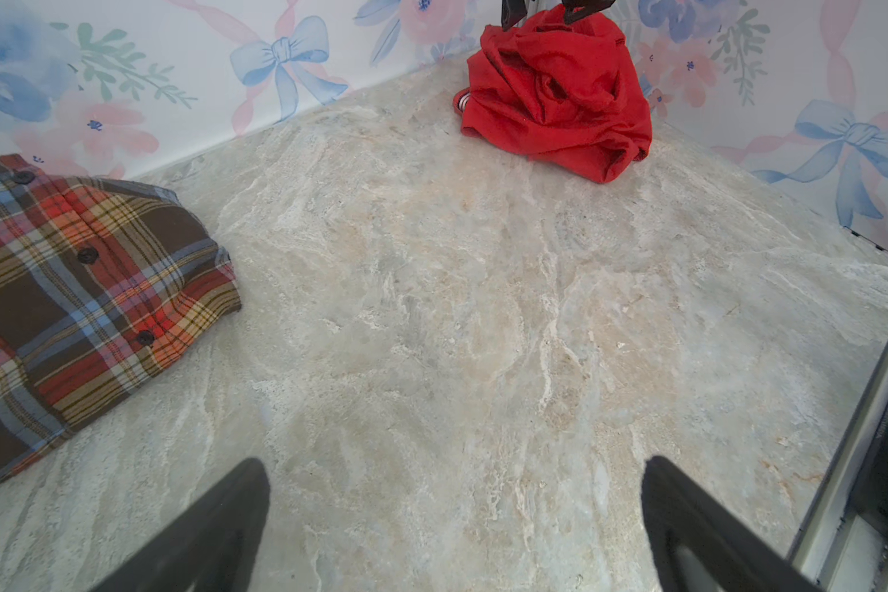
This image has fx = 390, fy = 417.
Q1. Must the jaws be moved left so they line up with the plaid shirt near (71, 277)?
A1. yes

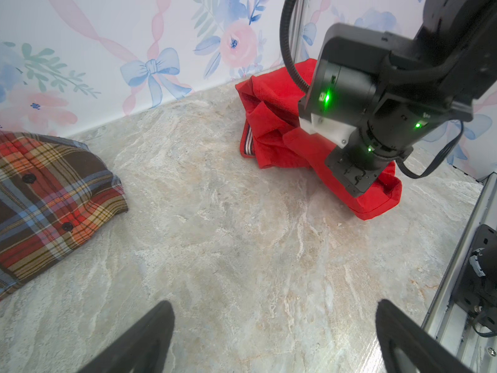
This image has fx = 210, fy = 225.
Q2. Must the jaws be moved left so they line up with the plaid shirt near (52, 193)?
A2. yes

